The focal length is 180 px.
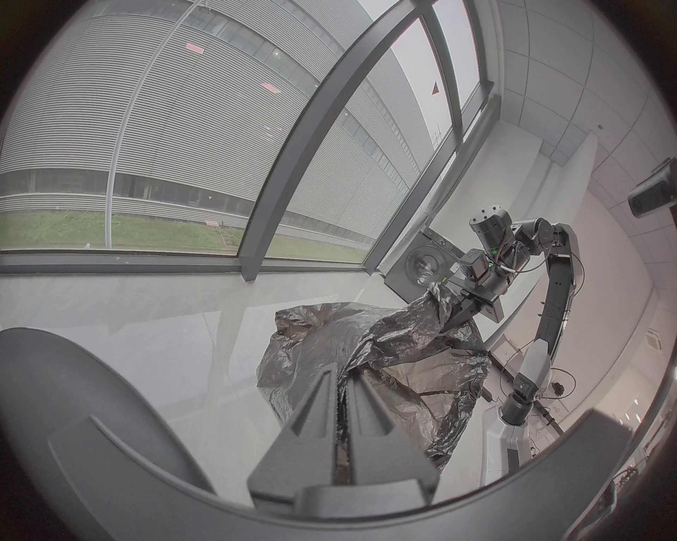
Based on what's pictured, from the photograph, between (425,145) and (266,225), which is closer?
(266,225)

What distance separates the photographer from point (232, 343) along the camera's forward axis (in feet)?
1.982

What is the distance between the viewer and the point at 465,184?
1.812 metres

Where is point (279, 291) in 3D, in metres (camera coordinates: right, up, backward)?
(-0.342, -0.118, -1.020)

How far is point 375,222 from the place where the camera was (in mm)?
1739

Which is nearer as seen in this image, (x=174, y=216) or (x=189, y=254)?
(x=174, y=216)

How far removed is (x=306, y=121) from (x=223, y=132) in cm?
35.3

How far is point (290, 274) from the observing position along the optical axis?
123.1cm

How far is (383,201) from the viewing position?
1589 millimetres

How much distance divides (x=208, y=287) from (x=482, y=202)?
263.0 cm

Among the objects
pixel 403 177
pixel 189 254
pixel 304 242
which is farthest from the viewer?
pixel 403 177

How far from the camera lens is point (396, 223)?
191.2cm

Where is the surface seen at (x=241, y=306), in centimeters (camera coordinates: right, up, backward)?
(-44.7, -16.5, -77.1)

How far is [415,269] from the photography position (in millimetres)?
1976

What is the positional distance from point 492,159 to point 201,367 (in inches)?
121.06

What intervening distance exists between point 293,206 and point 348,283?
0.869 meters

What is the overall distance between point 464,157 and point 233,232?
2472 millimetres

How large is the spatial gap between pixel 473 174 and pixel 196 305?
281.5 cm

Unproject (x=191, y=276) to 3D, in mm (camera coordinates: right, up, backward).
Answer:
(-697, -27, -725)

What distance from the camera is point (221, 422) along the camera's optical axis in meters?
0.366

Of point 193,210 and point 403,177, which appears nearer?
point 193,210

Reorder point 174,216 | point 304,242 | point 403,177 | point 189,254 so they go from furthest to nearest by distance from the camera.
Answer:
point 403,177 > point 304,242 > point 189,254 > point 174,216

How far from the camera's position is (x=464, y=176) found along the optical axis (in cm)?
181.0
